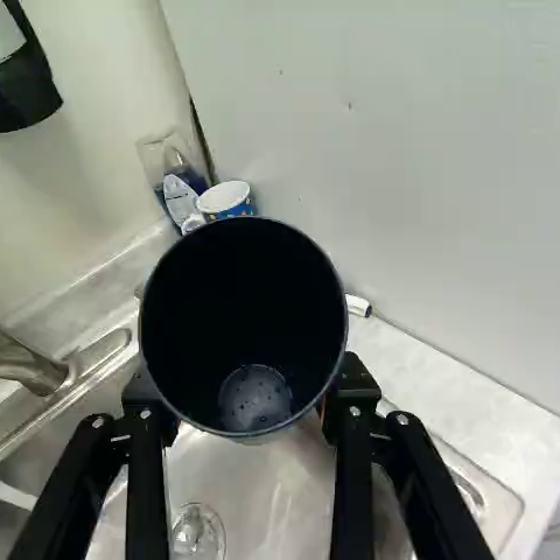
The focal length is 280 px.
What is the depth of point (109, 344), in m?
0.471
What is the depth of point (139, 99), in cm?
43.3
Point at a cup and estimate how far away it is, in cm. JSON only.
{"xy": [230, 198], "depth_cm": 42.8}
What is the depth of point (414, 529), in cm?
9.6
